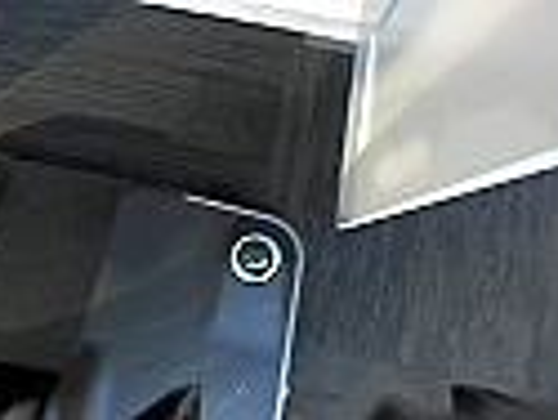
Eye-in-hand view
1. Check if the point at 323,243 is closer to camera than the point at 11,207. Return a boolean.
False
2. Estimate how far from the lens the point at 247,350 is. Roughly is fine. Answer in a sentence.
The point at 247,350 appears at a camera distance of 45 cm.
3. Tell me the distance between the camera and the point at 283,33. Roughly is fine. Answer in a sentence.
The depth at the point at 283,33 is 78 cm.
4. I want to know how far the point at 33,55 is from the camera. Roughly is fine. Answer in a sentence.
The distance between the lens and the point at 33,55 is 75 cm.
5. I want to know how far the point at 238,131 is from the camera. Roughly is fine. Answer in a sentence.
Looking through the camera, the point at 238,131 is about 76 cm away.
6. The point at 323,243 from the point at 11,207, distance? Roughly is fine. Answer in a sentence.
Going straight from the point at 323,243 to the point at 11,207 covers 51 cm.
